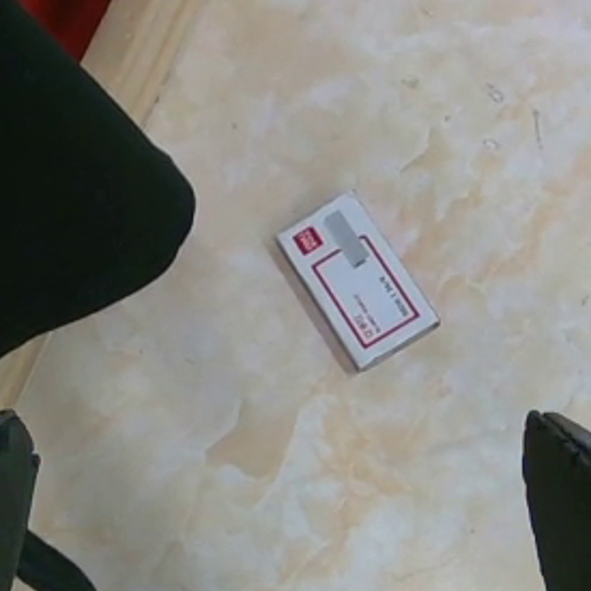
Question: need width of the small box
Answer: 38 mm

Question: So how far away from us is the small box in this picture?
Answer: 352 mm

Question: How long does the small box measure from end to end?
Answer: 67 mm

